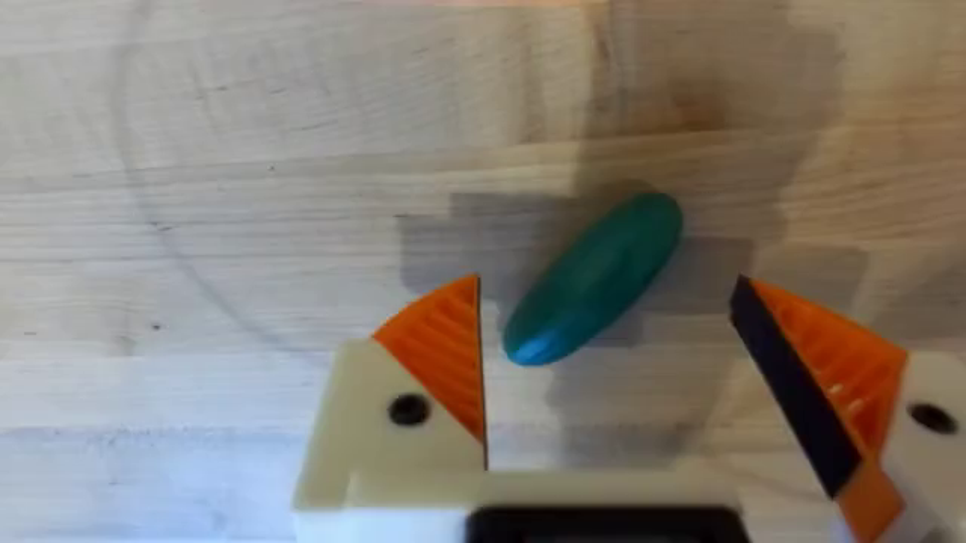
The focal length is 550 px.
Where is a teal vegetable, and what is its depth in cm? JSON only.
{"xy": [592, 284], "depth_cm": 19.9}
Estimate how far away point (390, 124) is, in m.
0.208
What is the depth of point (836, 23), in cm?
18.0
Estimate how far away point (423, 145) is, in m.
0.210
